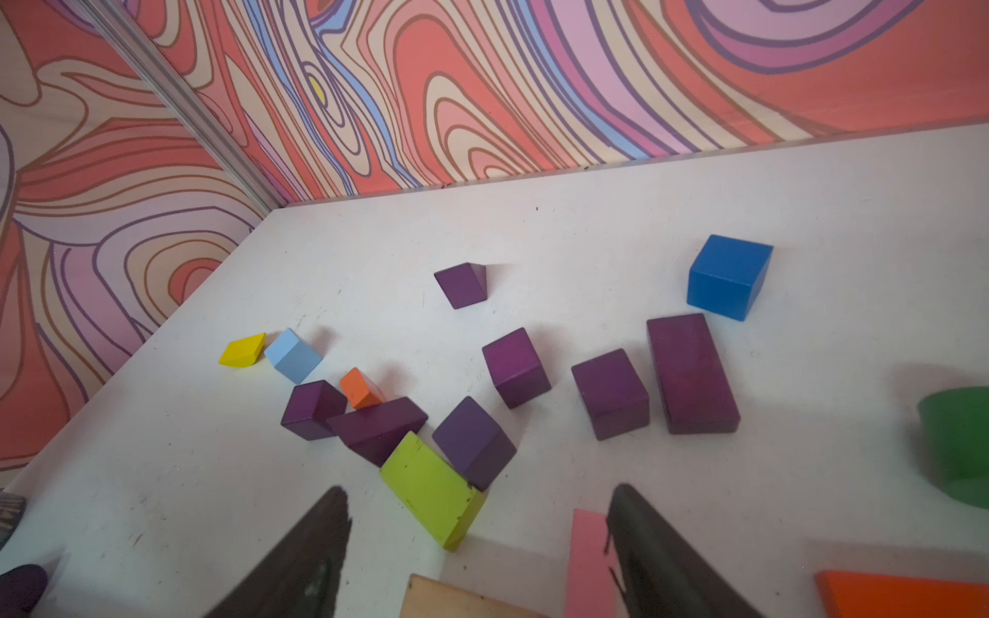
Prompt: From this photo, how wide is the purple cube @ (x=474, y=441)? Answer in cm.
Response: Close to 4.1 cm.

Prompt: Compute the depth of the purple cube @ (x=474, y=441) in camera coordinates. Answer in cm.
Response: Roughly 18.5 cm from the viewpoint.

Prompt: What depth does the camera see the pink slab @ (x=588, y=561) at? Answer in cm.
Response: The camera is 13.7 cm from the pink slab @ (x=588, y=561).

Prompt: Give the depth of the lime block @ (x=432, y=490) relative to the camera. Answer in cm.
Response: Maybe 19.4 cm.

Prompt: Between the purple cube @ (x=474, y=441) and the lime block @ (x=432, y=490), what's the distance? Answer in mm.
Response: About 38 mm, straight-line.

